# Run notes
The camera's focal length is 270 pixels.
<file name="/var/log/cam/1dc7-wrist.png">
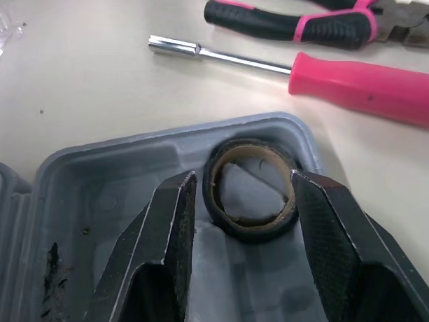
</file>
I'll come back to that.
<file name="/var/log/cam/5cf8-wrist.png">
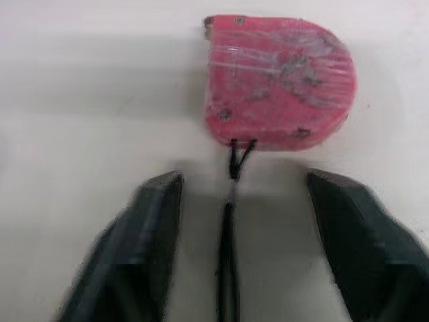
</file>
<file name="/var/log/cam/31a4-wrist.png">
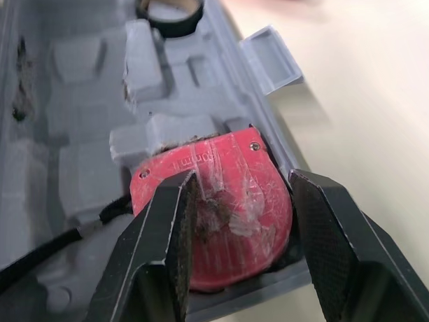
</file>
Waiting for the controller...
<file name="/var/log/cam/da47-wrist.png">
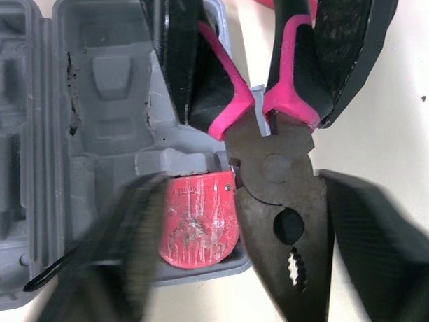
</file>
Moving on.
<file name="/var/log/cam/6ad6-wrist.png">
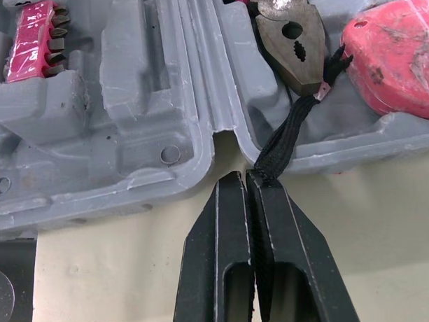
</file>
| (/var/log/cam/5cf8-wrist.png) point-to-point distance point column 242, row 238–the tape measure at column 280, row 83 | 2 inches. |
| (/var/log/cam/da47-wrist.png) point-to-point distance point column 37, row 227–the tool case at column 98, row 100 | 4 inches. |
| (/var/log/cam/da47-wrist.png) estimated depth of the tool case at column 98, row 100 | 8 inches. |
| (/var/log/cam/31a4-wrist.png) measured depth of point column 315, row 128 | 6 inches. |
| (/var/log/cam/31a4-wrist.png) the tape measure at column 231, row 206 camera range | 4 inches. |
